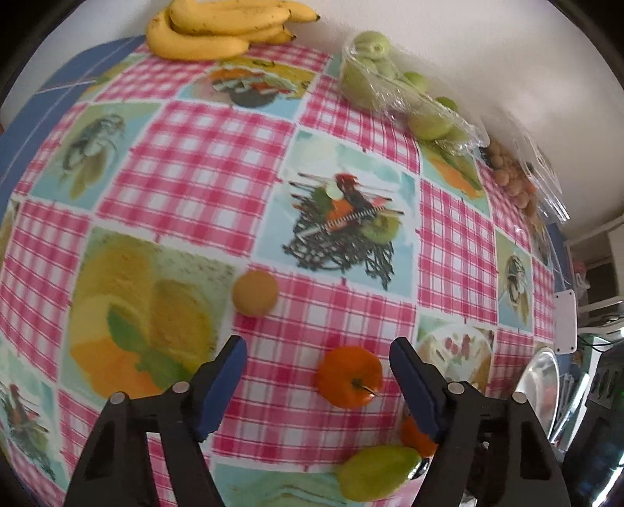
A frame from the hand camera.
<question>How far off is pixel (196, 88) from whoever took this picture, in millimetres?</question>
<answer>Roughly 158 millimetres</answer>
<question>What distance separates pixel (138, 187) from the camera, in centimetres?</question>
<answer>Roughly 12.7 centimetres</answer>
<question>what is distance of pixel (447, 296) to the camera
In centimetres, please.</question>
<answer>Roughly 18.3 centimetres</answer>
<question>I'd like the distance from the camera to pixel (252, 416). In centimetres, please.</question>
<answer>Roughly 12.1 centimetres</answer>
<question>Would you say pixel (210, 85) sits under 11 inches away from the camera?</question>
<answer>Yes</answer>
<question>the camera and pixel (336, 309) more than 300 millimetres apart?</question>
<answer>No</answer>
